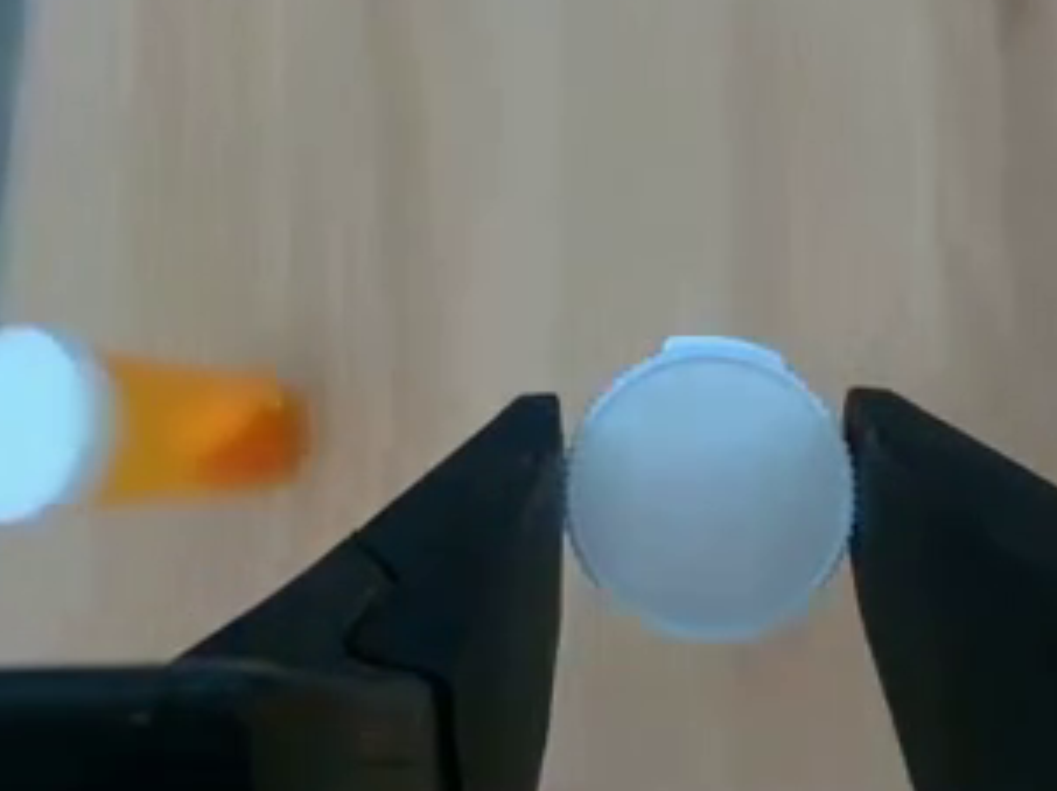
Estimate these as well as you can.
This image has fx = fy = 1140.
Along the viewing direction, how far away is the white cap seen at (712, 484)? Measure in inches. 3.9 inches.
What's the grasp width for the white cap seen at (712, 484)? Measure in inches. 1.0 inches.
